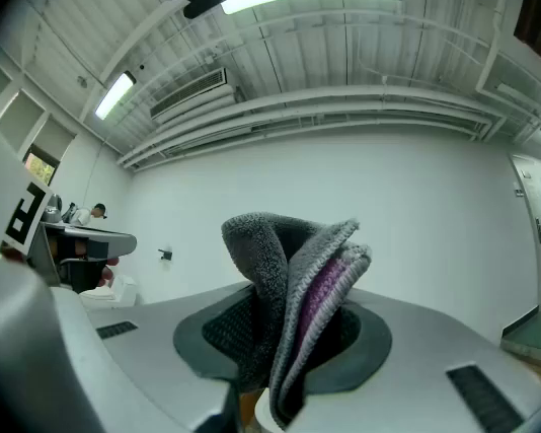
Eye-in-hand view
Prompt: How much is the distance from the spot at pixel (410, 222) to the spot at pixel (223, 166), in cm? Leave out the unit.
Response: 207.3

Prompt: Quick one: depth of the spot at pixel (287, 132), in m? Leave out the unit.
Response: 1.552

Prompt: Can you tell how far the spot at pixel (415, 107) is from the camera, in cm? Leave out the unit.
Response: 87.5

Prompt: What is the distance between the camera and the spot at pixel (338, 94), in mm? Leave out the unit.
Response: 1021

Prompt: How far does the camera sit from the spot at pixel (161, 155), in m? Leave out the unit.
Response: 2.366

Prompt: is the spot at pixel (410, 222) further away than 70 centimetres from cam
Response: Yep

